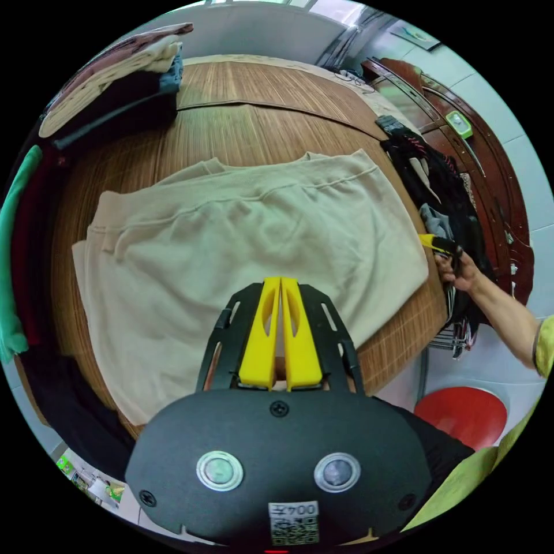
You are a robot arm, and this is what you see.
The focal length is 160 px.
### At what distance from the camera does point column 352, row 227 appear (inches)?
24.0in

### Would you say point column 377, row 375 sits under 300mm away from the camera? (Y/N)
N

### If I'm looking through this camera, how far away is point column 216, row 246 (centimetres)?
45.8cm

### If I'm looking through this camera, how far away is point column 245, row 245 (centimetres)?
47.6cm

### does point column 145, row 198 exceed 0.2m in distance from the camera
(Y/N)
Y

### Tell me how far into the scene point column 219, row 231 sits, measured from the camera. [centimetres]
46.0cm

